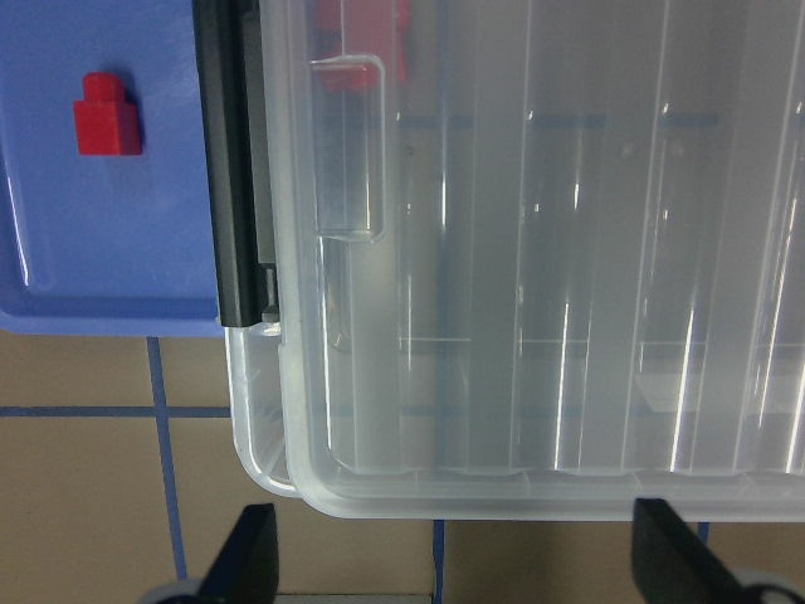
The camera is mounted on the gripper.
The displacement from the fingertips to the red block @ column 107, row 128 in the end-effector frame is 8.9 inches to the left, 6.0 inches up and 10.6 inches forward.
